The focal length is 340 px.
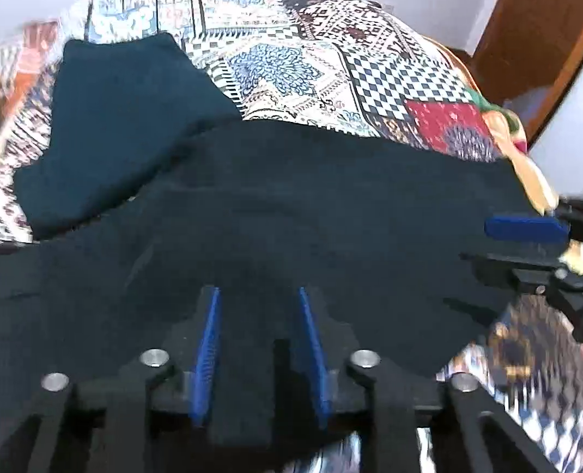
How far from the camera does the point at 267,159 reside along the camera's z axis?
26.3cm

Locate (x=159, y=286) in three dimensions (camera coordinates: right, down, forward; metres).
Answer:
(-0.088, 0.035, 0.211)

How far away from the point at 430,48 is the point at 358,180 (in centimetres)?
46.2

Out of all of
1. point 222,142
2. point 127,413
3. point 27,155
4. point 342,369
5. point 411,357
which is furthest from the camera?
point 27,155

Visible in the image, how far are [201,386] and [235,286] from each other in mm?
130

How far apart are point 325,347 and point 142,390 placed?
47 millimetres

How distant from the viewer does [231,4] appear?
52.1 cm

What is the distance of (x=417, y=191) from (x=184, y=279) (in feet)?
0.671

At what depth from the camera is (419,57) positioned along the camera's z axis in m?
0.510

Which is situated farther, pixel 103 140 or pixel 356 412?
pixel 103 140

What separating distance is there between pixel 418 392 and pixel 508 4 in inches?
97.04

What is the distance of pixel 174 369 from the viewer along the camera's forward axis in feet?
0.242

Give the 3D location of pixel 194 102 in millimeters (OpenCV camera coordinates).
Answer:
(-104, -146, 333)

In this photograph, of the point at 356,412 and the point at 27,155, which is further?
the point at 27,155

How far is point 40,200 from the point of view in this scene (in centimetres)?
27.3

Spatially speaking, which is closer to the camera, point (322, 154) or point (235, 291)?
point (235, 291)

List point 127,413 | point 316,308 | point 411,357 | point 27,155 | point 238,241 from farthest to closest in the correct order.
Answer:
point 27,155 → point 238,241 → point 411,357 → point 316,308 → point 127,413

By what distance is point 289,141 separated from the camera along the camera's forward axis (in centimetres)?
27.9

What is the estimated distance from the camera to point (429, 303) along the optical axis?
8.26 inches

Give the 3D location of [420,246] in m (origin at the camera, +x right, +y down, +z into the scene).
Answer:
(0.098, 0.009, 0.241)

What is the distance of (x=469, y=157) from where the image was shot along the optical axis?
438mm

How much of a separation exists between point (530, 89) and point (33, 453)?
7.151 ft

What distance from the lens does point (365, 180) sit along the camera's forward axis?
271mm
